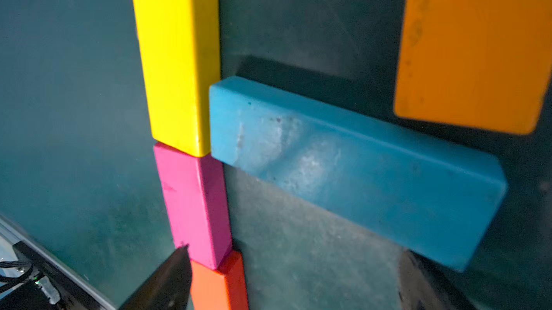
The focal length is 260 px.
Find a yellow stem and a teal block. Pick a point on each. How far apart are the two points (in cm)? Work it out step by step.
Yellow stem: pixel (174, 19), depth ~ 9.3 cm
Teal block: pixel (356, 172), depth ~ 7.8 cm
Offset across the image ~ 7.7 cm
Depth offset = 9.3 - 7.8 = 1.5 cm
Total distance = sqrt(offset across the image**2 + depth offset**2) = sqrt(7.7**2 + 1.5**2) = 7.8 cm
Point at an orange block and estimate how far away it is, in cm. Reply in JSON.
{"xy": [489, 10], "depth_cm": 5.4}
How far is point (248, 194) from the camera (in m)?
0.12
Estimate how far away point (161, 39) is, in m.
0.10
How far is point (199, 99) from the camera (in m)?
0.10
